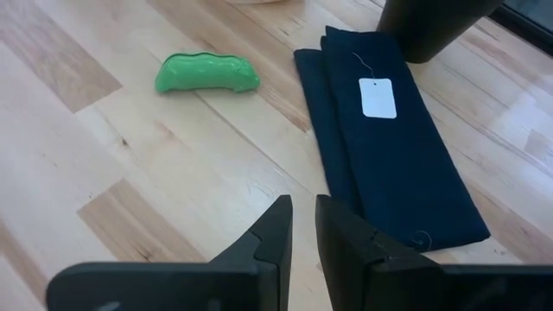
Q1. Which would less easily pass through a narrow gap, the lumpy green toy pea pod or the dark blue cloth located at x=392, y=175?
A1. the dark blue cloth

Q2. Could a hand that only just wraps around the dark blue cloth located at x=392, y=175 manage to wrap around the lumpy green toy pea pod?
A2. yes

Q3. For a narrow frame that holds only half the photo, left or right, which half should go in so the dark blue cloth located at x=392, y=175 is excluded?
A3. left

